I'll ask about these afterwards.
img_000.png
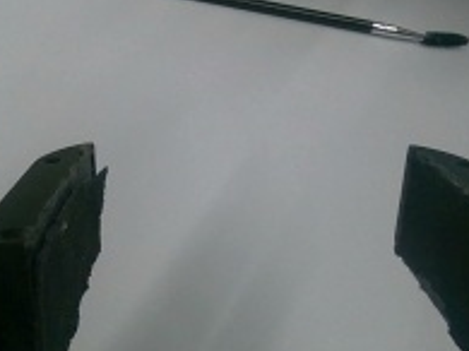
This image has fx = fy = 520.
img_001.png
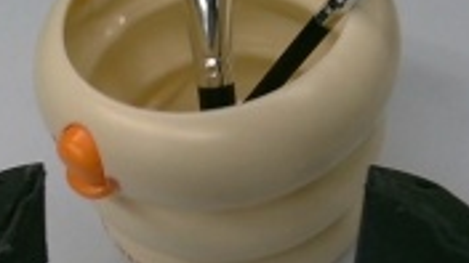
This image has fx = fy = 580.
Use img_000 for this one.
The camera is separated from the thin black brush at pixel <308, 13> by 0.274 metres.
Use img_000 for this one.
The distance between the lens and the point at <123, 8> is 0.254 metres.
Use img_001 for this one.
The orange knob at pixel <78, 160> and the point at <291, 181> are 0.054 metres apart.
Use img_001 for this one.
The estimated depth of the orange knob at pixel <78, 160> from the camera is 0.143 metres.
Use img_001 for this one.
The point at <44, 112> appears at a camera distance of 0.157 metres.
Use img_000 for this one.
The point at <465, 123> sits 0.259 metres from the camera.
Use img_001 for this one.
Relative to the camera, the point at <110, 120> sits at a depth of 0.141 metres.
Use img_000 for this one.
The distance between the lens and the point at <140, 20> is 0.251 metres.
